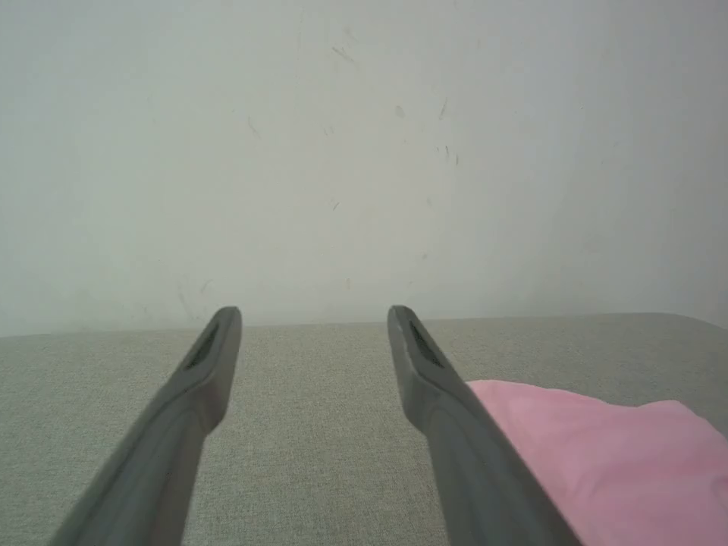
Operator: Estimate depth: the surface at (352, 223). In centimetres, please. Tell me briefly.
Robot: It's 58.0 centimetres away.
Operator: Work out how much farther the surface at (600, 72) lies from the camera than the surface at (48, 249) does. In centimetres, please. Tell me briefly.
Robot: Roughly 9.1 centimetres.
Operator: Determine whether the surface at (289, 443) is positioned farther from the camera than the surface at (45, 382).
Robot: No
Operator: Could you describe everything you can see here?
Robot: Two dark grey gripper fingers reach in from the bottom of the view over a grey, textured surface. A pink piece of cloth lies at the lower right, partly out of view. Behind it all is a plain pale wall with some scuffs and scratches.
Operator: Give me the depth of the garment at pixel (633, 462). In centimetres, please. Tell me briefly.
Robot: Its depth is about 24.1 centimetres.
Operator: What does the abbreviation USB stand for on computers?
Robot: Universal Serial Bus
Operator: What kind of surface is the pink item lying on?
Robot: It is lying on a flat grey surface with a fine, textured look.
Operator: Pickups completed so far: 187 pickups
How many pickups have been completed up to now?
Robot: So far, 187 pickups have been completed.
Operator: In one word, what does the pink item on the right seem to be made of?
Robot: Fabric
